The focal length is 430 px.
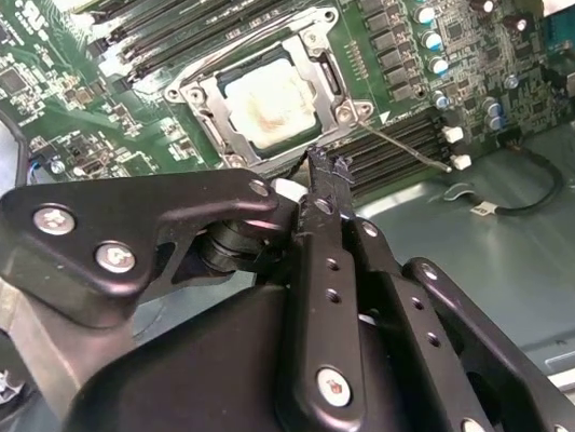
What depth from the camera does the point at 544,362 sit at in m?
0.165

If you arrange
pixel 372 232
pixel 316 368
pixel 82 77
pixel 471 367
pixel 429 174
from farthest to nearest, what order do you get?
pixel 429 174, pixel 82 77, pixel 372 232, pixel 471 367, pixel 316 368

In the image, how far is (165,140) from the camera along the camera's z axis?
25.1 centimetres

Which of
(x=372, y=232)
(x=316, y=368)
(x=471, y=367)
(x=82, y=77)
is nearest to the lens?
(x=316, y=368)

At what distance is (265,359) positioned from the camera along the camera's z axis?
0.071 m

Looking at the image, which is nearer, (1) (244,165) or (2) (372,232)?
(2) (372,232)

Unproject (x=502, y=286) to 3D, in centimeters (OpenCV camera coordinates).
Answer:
(10.1, 3.3, 20.1)

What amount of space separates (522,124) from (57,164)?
28.2 centimetres

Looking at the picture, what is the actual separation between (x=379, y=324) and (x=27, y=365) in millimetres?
66

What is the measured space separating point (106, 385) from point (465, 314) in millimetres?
83

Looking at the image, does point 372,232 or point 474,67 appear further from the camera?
point 474,67

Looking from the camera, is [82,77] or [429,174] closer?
[82,77]

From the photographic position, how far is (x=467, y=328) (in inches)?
4.01

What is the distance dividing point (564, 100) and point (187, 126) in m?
0.219

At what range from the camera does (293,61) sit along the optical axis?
0.728 feet

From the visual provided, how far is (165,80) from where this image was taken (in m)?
0.230

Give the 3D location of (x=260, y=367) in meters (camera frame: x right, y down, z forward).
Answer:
(-0.004, 0.024, 0.069)

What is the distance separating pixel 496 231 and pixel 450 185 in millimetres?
52

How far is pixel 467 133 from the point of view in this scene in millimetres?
255

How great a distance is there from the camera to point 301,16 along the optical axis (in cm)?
21.4

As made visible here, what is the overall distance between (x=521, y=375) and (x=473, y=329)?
0.54 inches

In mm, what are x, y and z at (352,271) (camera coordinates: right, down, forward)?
(14, 12, 96)

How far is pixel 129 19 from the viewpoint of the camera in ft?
0.683
